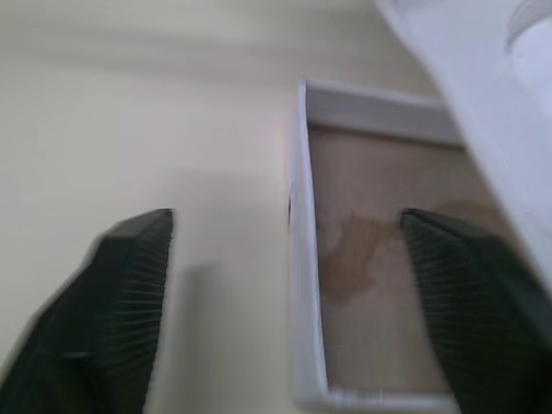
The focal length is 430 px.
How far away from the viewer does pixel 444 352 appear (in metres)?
0.081

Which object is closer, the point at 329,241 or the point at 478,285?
the point at 478,285

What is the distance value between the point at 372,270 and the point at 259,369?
0.140ft

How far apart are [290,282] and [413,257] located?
39 mm

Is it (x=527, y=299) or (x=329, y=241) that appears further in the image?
(x=329, y=241)

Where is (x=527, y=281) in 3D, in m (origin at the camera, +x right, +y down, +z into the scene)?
(0.038, 0.011, 0.067)

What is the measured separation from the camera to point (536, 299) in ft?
0.212

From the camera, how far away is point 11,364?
0.197 ft

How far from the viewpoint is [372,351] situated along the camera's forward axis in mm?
112

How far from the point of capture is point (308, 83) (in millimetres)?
136

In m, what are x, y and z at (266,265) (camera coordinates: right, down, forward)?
(-0.003, 0.016, 0.123)

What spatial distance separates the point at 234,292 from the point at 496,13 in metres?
0.103

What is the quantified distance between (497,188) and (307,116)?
0.065 meters

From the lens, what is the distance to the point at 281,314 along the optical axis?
116mm

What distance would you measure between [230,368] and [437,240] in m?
0.056

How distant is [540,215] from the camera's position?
0.308 ft

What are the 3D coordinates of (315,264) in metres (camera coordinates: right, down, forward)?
(0.010, 0.015, 0.112)

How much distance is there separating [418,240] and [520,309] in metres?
0.031

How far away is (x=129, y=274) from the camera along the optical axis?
0.069 meters

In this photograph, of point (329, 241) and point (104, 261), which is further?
point (329, 241)

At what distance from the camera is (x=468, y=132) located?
0.348 ft
